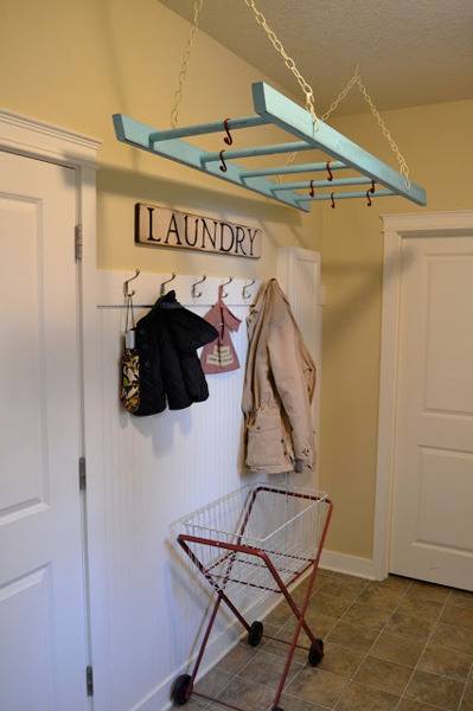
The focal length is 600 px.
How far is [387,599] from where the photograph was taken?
129 inches

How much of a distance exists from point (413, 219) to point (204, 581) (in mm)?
2175

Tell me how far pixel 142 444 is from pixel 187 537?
1.39 feet

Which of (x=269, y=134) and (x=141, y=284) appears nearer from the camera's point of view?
(x=141, y=284)

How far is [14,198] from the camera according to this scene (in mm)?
1665

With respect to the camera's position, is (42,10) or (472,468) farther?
(472,468)

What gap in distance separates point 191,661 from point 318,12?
8.70ft

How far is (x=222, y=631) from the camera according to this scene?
272cm

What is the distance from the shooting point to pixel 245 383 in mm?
2840

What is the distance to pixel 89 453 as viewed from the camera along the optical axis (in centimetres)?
194

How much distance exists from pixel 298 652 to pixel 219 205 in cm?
207

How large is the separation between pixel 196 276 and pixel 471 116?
182cm

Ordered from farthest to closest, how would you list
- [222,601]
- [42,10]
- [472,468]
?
[472,468] → [222,601] → [42,10]

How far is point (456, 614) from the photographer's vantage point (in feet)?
10.2

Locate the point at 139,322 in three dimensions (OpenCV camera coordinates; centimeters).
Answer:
(-34, -11, 208)

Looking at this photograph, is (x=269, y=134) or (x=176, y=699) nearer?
(x=176, y=699)

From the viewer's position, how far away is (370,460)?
3.52 meters

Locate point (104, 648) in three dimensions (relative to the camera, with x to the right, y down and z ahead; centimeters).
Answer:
(-45, 101, 205)

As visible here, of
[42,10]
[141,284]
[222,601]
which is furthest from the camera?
[222,601]

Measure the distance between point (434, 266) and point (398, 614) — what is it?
6.20 ft

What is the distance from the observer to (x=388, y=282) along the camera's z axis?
3395 millimetres

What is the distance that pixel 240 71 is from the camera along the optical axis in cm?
268

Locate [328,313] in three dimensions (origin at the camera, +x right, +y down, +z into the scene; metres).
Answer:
(0.56, -0.25, 3.58)
